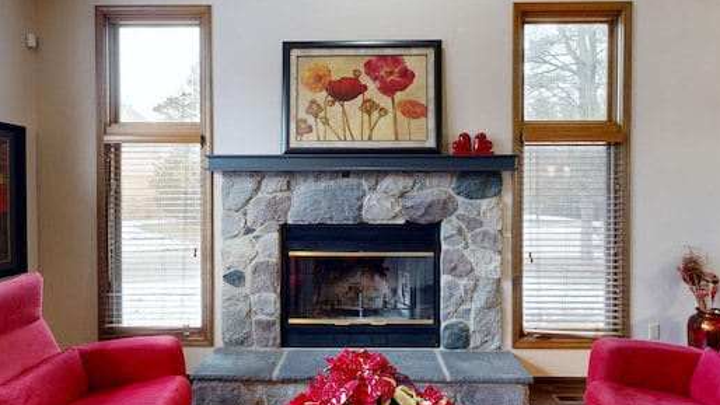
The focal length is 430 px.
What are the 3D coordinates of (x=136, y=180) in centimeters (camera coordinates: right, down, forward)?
(-168, -17, 322)

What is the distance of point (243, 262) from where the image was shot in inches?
122

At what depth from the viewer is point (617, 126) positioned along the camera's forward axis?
3.17m

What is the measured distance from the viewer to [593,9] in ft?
10.3

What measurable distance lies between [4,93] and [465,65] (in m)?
3.20

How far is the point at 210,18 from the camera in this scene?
3.13 metres

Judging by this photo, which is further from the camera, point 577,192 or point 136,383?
point 577,192

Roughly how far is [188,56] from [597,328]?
12.1 feet

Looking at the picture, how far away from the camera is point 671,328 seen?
317 centimetres

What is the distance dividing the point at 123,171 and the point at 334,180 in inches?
62.6

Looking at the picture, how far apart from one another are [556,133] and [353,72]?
1554 mm

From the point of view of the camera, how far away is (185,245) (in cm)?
324

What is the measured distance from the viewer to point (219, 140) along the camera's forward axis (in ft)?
10.4

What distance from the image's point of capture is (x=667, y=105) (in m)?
3.14

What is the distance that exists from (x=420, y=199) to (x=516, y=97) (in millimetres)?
1025

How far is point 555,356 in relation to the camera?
10.5ft

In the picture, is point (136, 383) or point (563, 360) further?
point (563, 360)

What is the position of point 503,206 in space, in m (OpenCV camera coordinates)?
(1.06, 0.03, 3.17)

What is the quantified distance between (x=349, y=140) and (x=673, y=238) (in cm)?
247

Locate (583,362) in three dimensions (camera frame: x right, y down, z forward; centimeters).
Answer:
(165, 118, 318)

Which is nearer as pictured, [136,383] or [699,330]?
[136,383]
